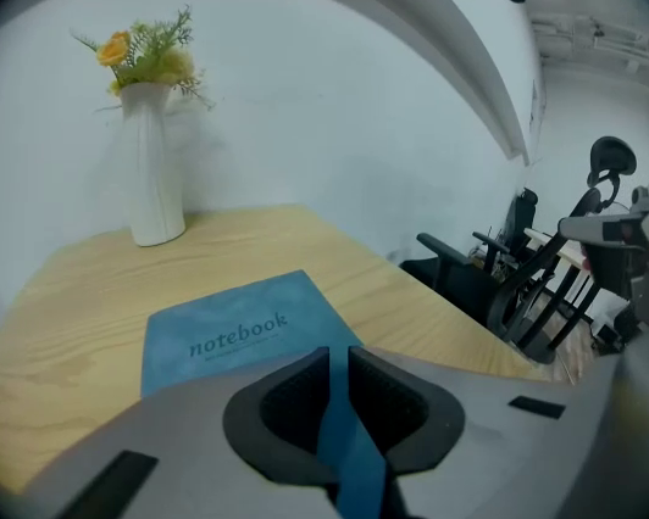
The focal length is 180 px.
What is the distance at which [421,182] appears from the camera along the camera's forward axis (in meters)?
0.696

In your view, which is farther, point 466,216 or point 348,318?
point 466,216

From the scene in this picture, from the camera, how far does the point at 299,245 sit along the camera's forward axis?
281 mm

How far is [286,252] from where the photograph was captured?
0.852ft

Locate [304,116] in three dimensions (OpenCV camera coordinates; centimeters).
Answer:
(-5.3, -34.8, 38.2)

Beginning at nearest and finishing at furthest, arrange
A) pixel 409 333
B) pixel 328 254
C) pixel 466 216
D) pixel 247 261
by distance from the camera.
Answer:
pixel 409 333 < pixel 247 261 < pixel 328 254 < pixel 466 216

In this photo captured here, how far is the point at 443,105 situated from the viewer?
0.551 metres

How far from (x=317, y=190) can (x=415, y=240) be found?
617mm

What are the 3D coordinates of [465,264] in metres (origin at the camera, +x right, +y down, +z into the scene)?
(0.497, 0.020, 0.549)

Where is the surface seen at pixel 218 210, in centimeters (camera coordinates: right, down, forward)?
(-24.5, -11.4, 39.2)

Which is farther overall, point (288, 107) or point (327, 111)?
point (327, 111)

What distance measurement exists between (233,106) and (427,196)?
2.670 feet

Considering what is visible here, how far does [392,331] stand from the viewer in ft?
0.508

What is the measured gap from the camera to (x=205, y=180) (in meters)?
0.351

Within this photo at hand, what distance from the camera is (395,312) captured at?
177 mm

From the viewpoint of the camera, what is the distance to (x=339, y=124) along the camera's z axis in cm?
43.1

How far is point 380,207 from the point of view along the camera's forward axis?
0.647 meters

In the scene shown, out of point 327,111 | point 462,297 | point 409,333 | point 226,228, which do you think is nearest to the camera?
point 409,333

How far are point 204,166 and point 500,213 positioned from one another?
2733mm

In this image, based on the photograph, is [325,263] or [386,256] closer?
[325,263]

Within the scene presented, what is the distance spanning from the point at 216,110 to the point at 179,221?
0.244 m

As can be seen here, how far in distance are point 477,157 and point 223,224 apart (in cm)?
138.8

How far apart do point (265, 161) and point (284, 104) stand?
14.4 cm
